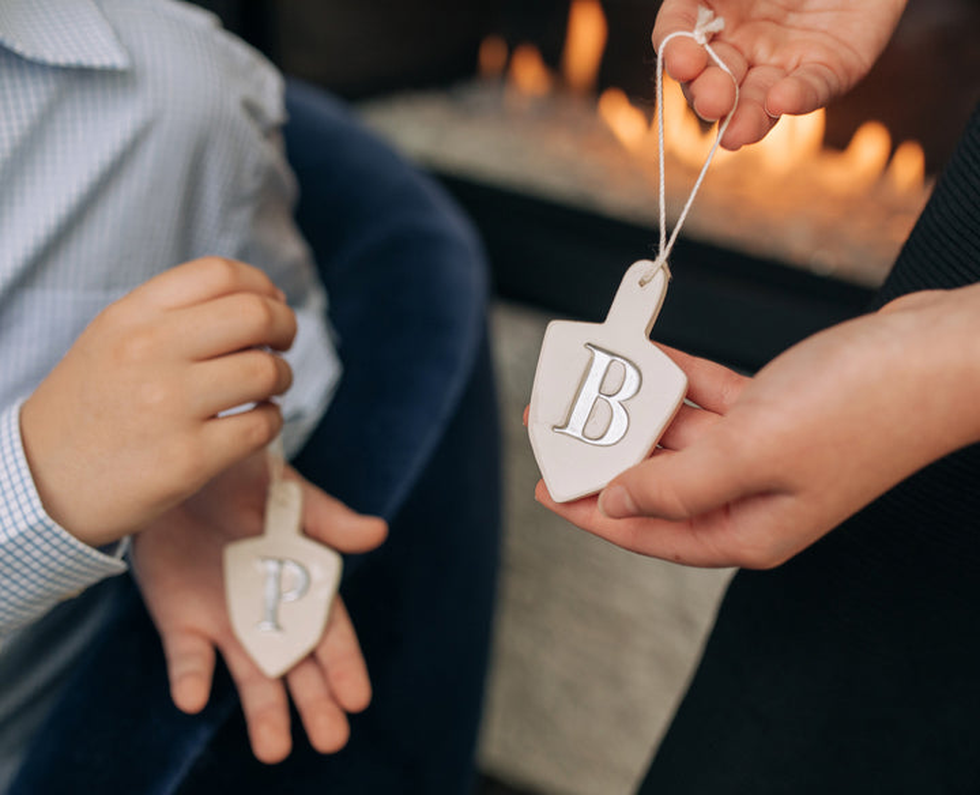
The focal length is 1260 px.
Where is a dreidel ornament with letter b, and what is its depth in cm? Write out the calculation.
Pixel: (605, 391)
Opposite edges: (558, 500), (654, 266)
Size in pixels = √((654 - 558)² + (500 - 266)²) = 253 px
Physical size ≈ 9.1 cm
Depth = focal length × physical size / size in pixels = 1260 × 9.1 / 253 = 45.3 cm
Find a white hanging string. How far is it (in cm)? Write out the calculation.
Pixel: (703, 38)
Opposite edges: (648, 283), (705, 8)
Size in pixels = √((705 - 648)² + (283 - 8)²) = 281 px
Physical size ≈ 9.9 cm
Depth = focal length × physical size / size in pixels = 1260 × 9.9 / 281 = 44.4 cm
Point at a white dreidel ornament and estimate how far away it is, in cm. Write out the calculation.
Pixel: (279, 580)
Opposite edges: (276, 675), (279, 441)
Size in pixels = √((279 - 276)² + (675 - 441)²) = 234 px
Physical size ≈ 11.0 cm
Depth = focal length × physical size / size in pixels = 1260 × 11.0 / 234 = 59.2 cm
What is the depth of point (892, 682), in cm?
46.4
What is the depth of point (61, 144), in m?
0.613
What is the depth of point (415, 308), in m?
0.733
